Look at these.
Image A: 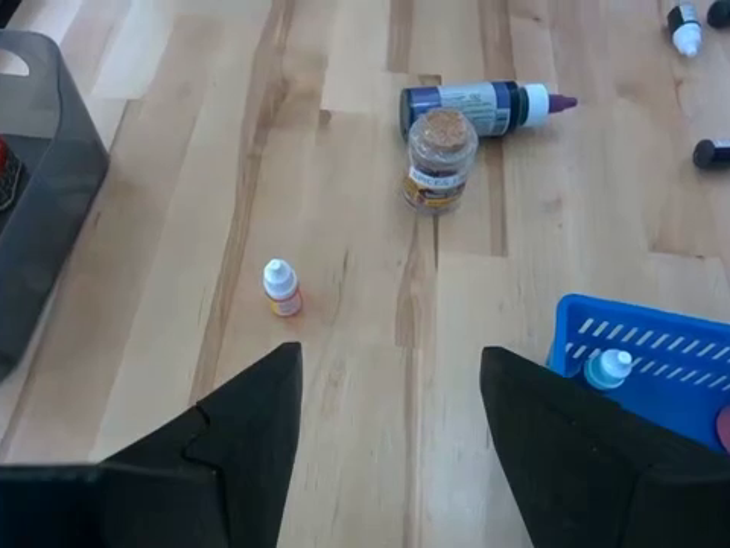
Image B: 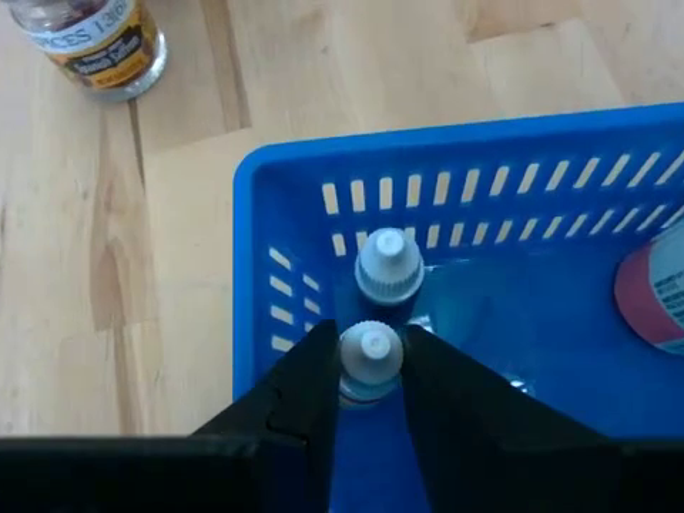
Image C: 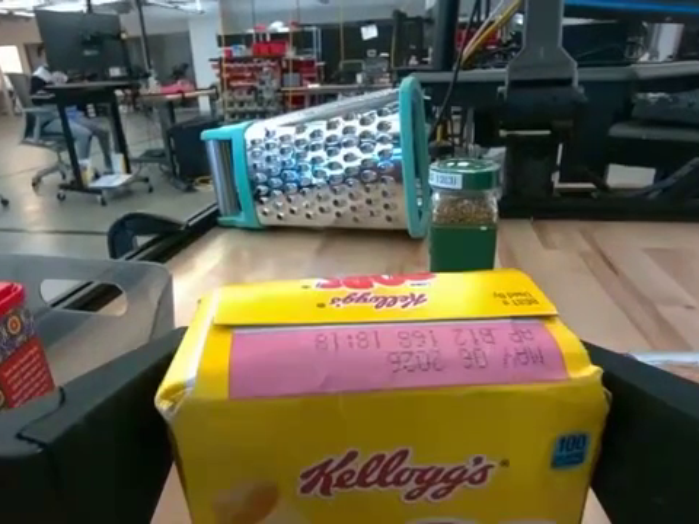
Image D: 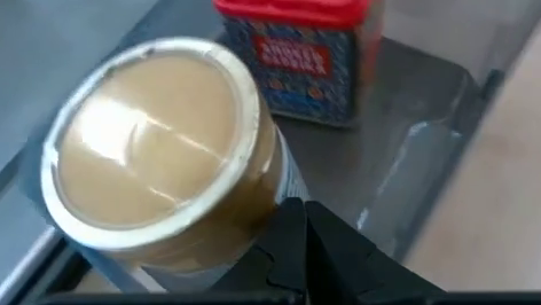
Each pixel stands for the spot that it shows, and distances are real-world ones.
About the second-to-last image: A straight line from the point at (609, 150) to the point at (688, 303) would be 0.492 m long.
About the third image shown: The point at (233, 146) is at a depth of 0.494 m.
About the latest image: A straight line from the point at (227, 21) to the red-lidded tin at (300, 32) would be 0.032 m long.
